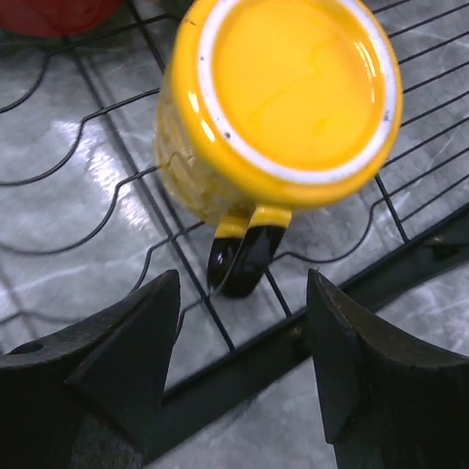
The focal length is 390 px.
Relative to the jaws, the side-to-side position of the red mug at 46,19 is 0.09 metres left.
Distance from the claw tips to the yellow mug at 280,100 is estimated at 0.07 metres.
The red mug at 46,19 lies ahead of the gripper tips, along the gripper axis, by 0.10 metres.
